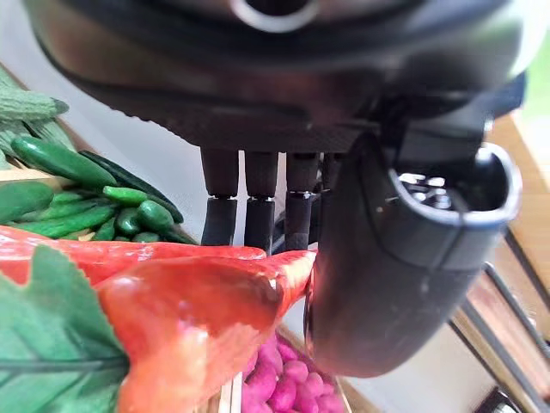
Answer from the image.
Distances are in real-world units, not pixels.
**Point column 70, row 269 to point column 80, row 135, how far?**
About 74 centimetres, straight-line.

**Let me know the depth of point column 70, row 269.**
5 centimetres, roughly.

**checking depth order, point column 532, row 27 or point column 330, row 262 nearer the camera?**
Going with point column 532, row 27.

**Which would the camera see as farther away: point column 80, row 135 or point column 451, row 86?**
Point column 80, row 135 lies farther out.

**What distance is point column 166, row 206 from the camera at?**
Close to 58 centimetres.

**Estimate the camera's range to point column 55, row 49.**
That's 5 centimetres.

**Please estimate how far point column 330, row 262 lies from point column 451, row 86.**
The distance is about 4 centimetres.

